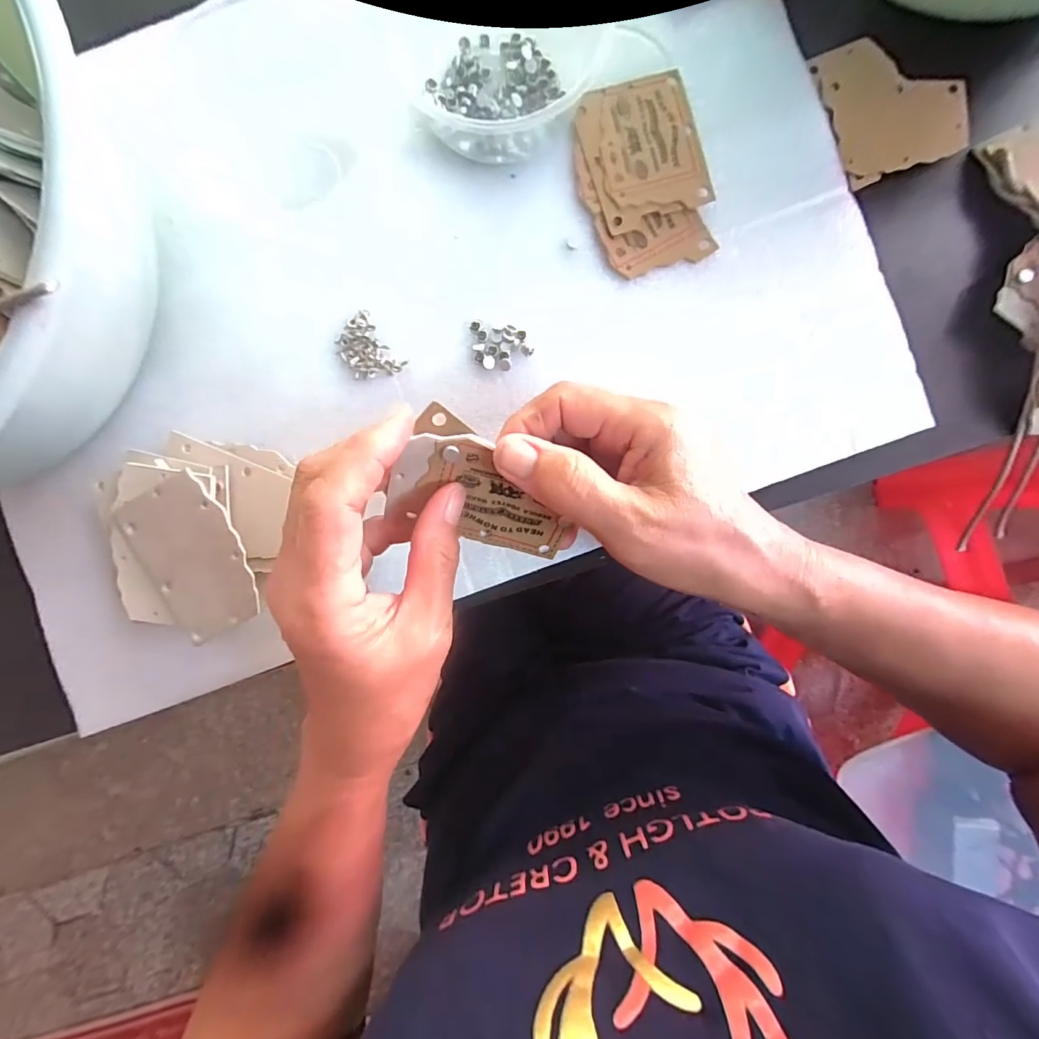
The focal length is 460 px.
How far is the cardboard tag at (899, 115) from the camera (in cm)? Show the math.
Opposite edges: (861, 38), (907, 170)
True size ~ 7.9 cm
Size in the image = sqrt((907 - 861)**2 + (170 - 38)**2) = 140 px
Depth = focal length * true size / size in the image = 460 * 7.9 / 140 = 26.0 cm
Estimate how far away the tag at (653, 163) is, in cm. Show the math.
Opposite edges: (593, 91), (638, 228)
True size ~ 8.0 cm
Size in the image = sqrt((638 - 593)**2 + (228 - 91)**2) = 144 px
Depth = focal length * true size / size in the image = 460 * 8.0 / 144 = 25.6 cm
